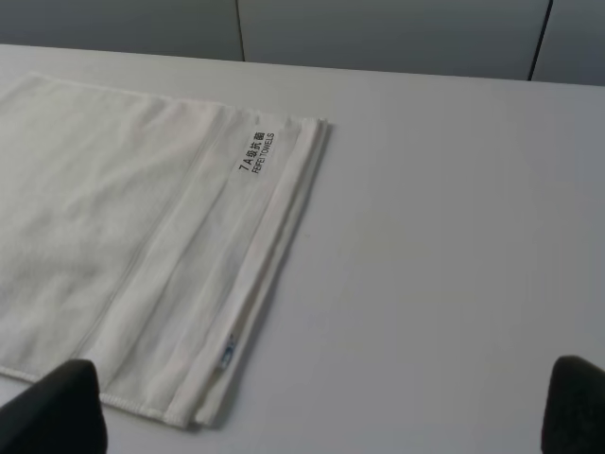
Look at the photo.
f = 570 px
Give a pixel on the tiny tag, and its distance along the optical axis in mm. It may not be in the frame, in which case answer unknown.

column 225, row 356, 413 millimetres

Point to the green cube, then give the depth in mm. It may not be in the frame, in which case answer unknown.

unknown

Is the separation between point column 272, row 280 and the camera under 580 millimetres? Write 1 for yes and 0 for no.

1

